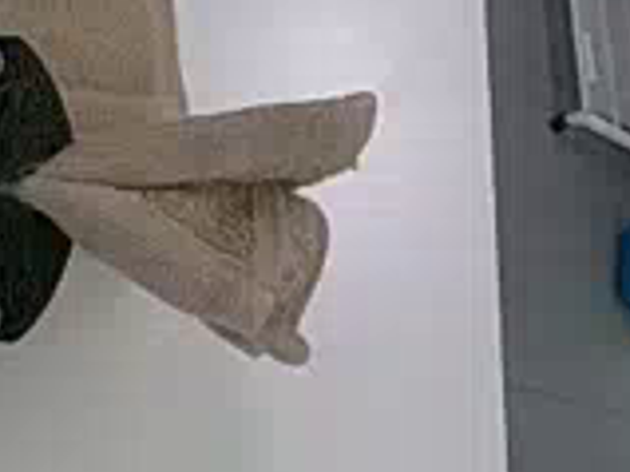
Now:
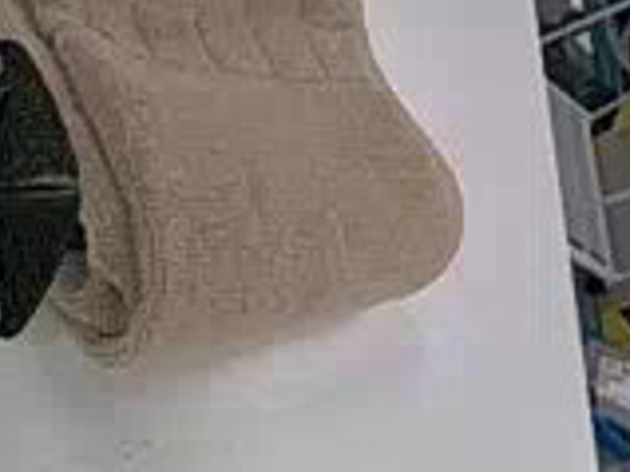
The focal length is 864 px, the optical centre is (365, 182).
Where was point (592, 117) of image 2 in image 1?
out of view
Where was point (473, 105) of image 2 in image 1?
out of view
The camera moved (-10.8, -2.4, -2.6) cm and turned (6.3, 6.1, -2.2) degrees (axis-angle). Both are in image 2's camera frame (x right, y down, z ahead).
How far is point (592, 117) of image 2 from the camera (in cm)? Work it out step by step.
In image 1: out of view, so can't triangulate
Depth ≈ 259.3 cm
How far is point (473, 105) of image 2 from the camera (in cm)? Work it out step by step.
In image 1: out of view, so can't triangulate
Depth ≈ 53.6 cm
